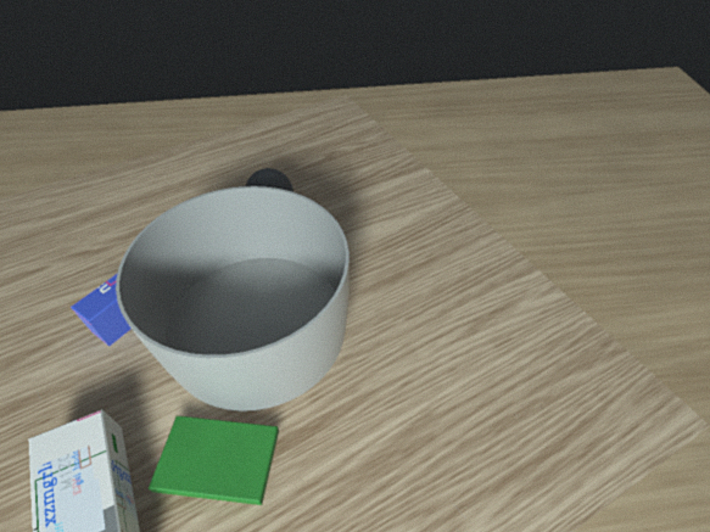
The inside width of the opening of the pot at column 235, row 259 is 12.7 centimetres.
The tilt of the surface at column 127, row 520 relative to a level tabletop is 90°.
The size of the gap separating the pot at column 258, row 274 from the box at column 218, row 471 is 0.9 centimetres.
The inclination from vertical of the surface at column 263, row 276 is 90°.
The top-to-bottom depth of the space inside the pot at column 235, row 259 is 6.4 centimetres.
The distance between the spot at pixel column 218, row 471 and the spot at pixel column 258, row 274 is 14.4 centimetres.
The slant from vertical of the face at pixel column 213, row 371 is 1°.
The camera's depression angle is 48°.
